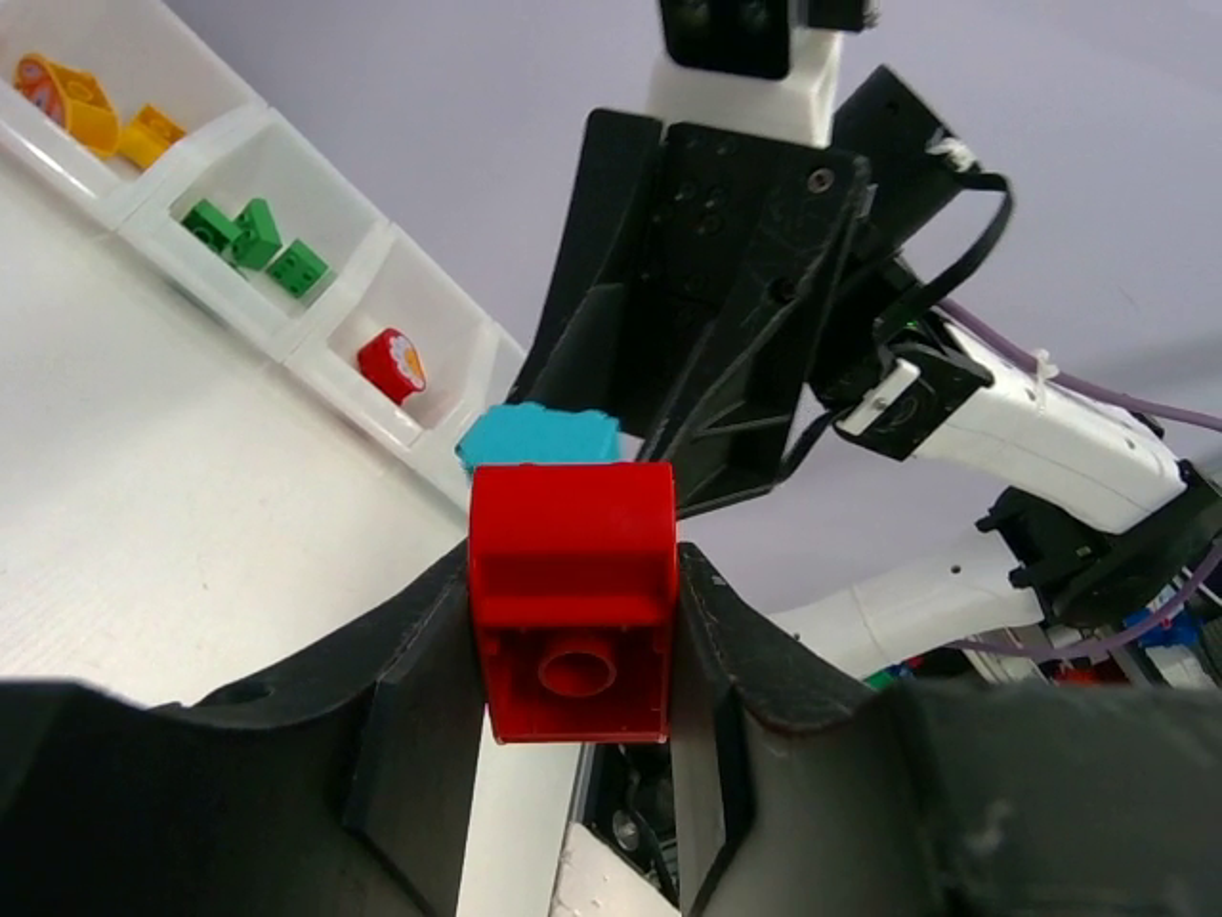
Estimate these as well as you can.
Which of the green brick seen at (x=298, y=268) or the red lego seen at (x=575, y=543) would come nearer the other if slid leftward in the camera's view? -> The red lego
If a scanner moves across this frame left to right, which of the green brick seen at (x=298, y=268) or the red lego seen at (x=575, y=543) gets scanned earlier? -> The green brick
